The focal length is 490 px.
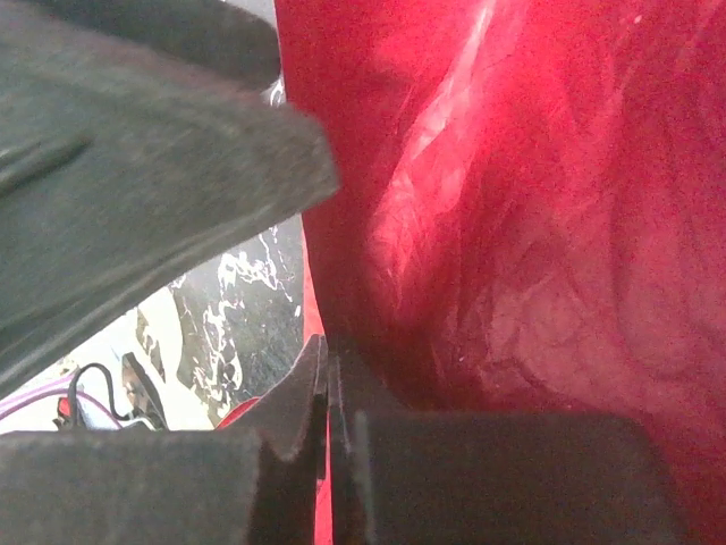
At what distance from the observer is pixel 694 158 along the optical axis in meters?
0.108

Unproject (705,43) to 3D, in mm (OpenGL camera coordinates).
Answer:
(67, 45, -101)

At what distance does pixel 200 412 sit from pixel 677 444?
13.89 inches

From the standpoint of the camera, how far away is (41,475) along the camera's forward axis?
30 mm

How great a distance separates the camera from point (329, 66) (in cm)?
14.0

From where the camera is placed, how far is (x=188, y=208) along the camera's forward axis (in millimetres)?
67

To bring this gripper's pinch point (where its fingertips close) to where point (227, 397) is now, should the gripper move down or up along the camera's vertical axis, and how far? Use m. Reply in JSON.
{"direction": "down", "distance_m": 0.071}

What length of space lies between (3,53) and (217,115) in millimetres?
23

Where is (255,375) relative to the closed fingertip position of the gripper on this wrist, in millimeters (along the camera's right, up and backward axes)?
(-52, -46, -158)

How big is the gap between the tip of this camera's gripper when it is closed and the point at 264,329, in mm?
140

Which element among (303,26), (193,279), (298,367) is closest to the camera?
(298,367)

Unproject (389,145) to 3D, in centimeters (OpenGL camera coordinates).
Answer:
(0.8, 3.9, -15.3)

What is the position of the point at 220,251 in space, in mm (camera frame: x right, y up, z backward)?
(-22, 3, -73)

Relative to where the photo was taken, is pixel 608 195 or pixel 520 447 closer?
pixel 520 447

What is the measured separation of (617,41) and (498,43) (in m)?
0.030

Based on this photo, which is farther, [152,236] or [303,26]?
[303,26]

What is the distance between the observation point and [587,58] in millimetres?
114

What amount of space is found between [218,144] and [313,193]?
1.7 cm

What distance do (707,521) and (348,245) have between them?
0.113 metres

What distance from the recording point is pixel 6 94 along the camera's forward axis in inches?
2.02

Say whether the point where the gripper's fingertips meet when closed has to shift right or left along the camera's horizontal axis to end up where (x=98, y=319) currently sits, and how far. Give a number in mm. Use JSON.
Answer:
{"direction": "left", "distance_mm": 22}

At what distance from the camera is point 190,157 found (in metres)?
0.063

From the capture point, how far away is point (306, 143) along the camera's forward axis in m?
0.069

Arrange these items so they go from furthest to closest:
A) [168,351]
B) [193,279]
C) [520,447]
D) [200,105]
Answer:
1. [168,351]
2. [193,279]
3. [200,105]
4. [520,447]

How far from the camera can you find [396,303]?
163mm

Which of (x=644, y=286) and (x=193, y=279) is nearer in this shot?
(x=644, y=286)
